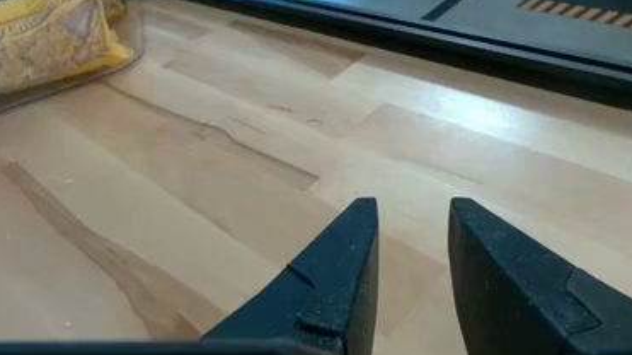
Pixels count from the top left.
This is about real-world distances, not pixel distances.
From the spot at pixel <213, 137> to the spot at pixel <402, 314> it is nineteen centimetres.
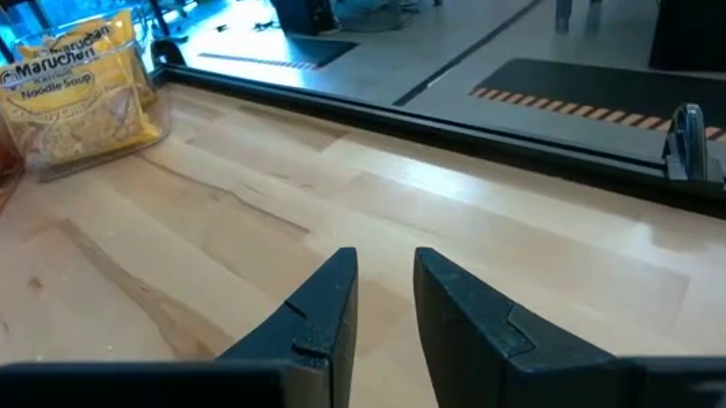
From the spot at pixel <552, 234> to the spot at pixel <320, 154> it is twenty-one centimetres.
